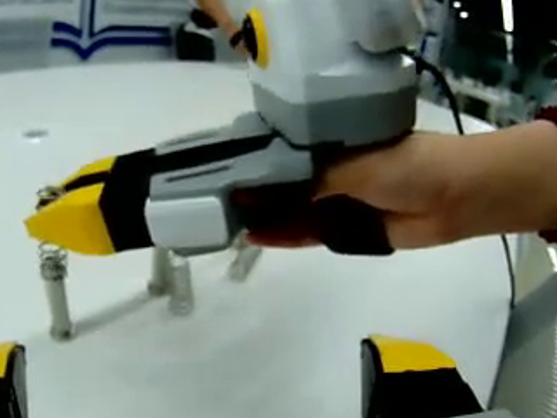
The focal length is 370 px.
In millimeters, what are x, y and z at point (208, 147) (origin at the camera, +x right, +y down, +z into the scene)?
(-35, -31, 179)

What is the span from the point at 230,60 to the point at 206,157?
1.479 meters

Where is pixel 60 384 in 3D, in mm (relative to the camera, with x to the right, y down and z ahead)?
(-112, 101, 161)

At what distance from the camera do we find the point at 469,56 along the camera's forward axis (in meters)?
4.643

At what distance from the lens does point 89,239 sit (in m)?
0.140

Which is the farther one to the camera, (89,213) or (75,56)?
(75,56)

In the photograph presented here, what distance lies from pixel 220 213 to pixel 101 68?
41.79 inches

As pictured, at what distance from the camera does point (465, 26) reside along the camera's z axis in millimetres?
4440

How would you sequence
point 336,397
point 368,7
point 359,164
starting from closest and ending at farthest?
point 368,7 → point 359,164 → point 336,397

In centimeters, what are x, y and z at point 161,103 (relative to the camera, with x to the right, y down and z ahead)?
(-23.1, -21.1, 68.9)

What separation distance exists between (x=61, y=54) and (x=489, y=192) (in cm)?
239.7

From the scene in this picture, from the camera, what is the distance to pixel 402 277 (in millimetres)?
329

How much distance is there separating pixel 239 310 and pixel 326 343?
6.6 centimetres

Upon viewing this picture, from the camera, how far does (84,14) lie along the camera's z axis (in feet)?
5.995

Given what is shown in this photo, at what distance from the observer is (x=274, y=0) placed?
12.3 cm

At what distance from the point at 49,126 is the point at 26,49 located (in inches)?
49.81

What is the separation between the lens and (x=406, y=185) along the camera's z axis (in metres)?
0.151

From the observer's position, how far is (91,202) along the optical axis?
0.435 feet

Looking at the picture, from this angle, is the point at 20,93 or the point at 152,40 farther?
the point at 152,40

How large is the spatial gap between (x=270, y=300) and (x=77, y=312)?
137mm

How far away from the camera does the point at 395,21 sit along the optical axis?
0.120 metres

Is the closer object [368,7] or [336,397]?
[368,7]

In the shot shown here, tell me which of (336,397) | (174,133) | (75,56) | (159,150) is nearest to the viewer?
(159,150)
